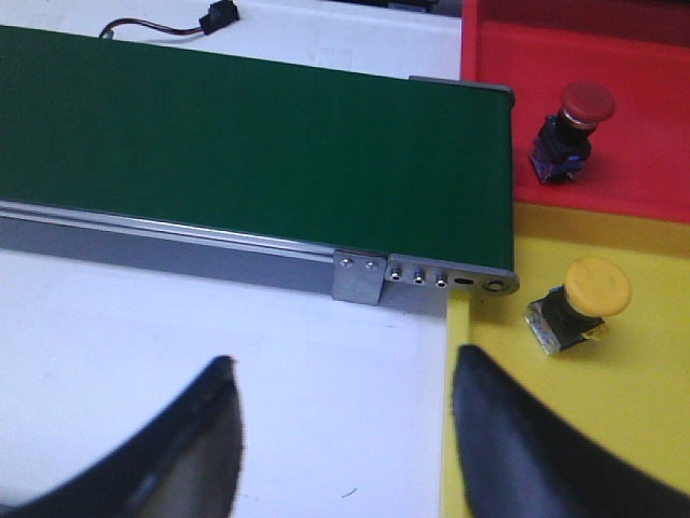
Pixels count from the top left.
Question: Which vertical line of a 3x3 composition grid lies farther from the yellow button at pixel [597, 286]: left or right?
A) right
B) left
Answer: B) left

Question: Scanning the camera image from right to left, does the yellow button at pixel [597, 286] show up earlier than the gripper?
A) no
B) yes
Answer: B) yes

